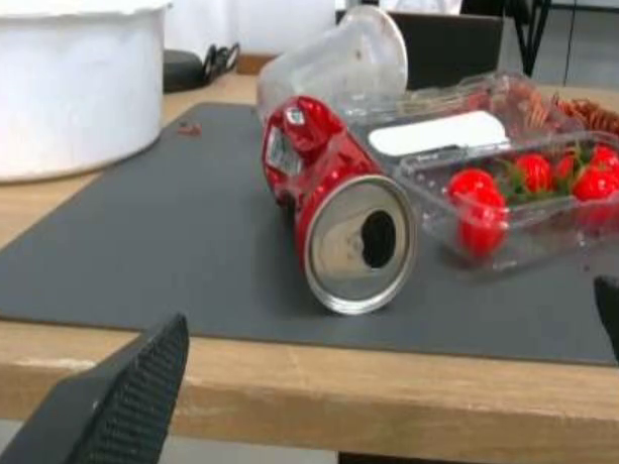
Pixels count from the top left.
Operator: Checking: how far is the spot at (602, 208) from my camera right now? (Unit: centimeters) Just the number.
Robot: 27.0
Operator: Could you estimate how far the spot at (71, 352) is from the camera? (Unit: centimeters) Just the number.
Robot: 21.2
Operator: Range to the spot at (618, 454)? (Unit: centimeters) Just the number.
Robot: 17.8
